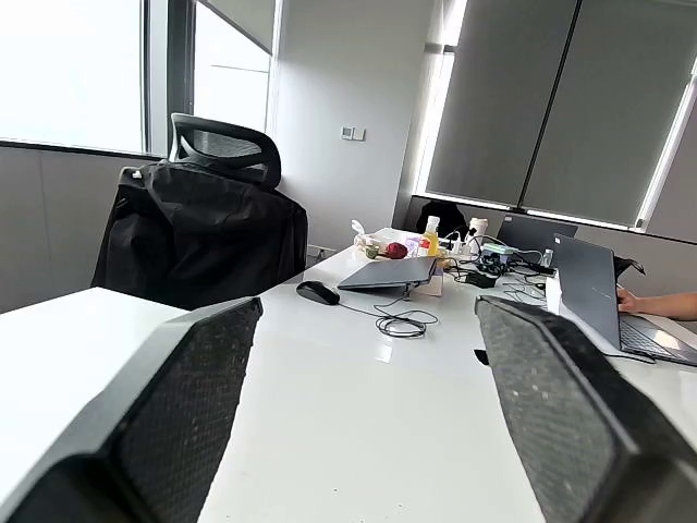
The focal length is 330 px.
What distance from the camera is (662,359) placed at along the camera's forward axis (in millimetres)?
742

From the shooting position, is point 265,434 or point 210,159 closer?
point 265,434

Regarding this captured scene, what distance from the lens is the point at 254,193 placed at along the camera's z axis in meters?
0.771

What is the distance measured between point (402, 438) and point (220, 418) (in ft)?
1.149

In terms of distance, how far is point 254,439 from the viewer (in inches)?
13.63

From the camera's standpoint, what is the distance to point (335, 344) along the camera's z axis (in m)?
0.571

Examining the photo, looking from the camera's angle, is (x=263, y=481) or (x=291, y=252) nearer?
(x=263, y=481)

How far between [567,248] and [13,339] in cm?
117.8

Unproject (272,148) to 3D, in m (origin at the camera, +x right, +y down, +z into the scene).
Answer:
(-0.223, -0.344, 0.842)

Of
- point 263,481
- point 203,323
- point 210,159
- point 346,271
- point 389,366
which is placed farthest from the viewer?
point 346,271

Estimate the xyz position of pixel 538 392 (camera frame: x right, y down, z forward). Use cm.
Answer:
(3.6, 2.2, 6.7)

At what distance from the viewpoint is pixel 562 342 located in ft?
0.211

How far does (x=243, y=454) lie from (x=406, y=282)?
0.547 m

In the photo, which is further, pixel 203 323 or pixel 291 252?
pixel 291 252

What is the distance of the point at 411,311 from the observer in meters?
0.780

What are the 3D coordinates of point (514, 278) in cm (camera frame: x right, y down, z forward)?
(60.6, -2.2, 130.1)

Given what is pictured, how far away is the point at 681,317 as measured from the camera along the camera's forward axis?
1.124m

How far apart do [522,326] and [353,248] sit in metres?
1.286

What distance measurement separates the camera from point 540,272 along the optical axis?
1.471 meters

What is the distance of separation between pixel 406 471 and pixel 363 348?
251 mm

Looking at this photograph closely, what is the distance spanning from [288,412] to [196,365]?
1.170 feet

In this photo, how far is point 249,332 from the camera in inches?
3.68

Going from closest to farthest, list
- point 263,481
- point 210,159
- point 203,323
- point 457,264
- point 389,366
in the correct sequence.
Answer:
1. point 203,323
2. point 263,481
3. point 389,366
4. point 210,159
5. point 457,264
